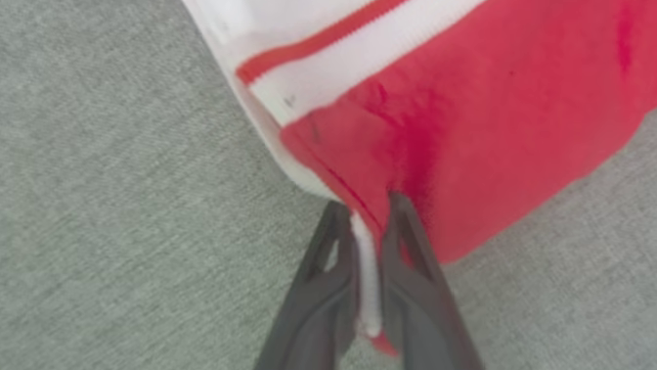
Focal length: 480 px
Tell me the distance from the viewpoint to pixel (435, 19). In cm, please. Use a full sentence.
Answer:
From the look of it, pixel (435, 19) is 12 cm from the camera.
Find the depth of pixel (120, 10). In cm, please. Use a full sentence.
Answer:
The camera is separated from pixel (120, 10) by 13 cm.
Distance of pixel (162, 217) from the lens? In cm, please. Use a full sentence.
Answer:
Pixel (162, 217) sits 13 cm from the camera.
Tell me the distance between pixel (542, 337) and pixel (7, 360). In cm, please. Use a full sentence.
Answer:
Going straight from pixel (542, 337) to pixel (7, 360) covers 15 cm.
Camera-to-pixel (542, 337) range? In cm, please. Use a full sentence.
Answer:
Pixel (542, 337) is at a depth of 13 cm.
What's the z-distance of pixel (358, 10) from the camera? In cm, please. Use a full sentence.
Answer:
Pixel (358, 10) is at a depth of 12 cm.
How far away does pixel (7, 360) sit from the point where this was shot? In cm, please. Use a full sentence.
Answer:
The range from the camera to pixel (7, 360) is 14 cm.
Could you work out the distance between pixel (435, 19) and pixel (123, 340)? In cm, please. Use a full sentence.
Answer:
A string stretched from pixel (435, 19) to pixel (123, 340) would measure 12 cm.
